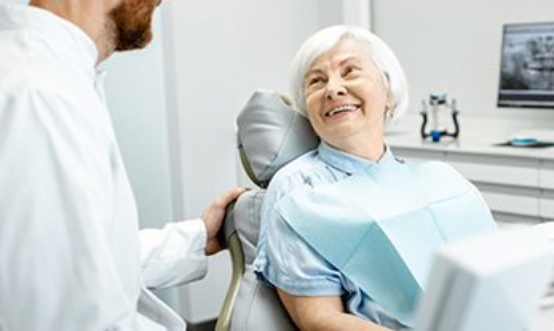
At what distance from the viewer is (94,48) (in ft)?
4.59

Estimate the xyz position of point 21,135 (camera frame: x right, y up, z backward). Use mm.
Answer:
(-315, 37, -1162)

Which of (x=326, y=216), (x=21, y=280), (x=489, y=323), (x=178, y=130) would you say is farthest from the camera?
(x=178, y=130)

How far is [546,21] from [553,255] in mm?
3737

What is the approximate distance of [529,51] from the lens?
409cm

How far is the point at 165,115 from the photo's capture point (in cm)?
421

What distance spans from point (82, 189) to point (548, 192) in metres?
2.85

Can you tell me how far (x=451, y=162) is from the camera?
13.1ft

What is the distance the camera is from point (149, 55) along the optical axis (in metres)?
4.14

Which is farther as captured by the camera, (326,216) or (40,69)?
(326,216)

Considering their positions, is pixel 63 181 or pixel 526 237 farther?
pixel 63 181

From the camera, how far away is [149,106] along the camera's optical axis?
4.16 meters

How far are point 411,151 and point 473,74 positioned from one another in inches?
24.1

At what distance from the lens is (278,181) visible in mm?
1910

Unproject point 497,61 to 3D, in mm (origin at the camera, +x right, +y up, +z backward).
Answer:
(1072, 506, -4409)

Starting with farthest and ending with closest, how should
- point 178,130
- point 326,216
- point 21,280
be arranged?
point 178,130, point 326,216, point 21,280

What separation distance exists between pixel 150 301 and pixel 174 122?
8.84 ft

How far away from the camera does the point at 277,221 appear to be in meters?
1.83

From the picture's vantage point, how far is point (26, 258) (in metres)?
1.13

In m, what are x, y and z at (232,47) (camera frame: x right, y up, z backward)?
(-0.21, 0.55, -4.30)

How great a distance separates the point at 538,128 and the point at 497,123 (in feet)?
0.90

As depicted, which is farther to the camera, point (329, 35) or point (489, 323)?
point (329, 35)

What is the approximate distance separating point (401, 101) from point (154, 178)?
7.34 ft
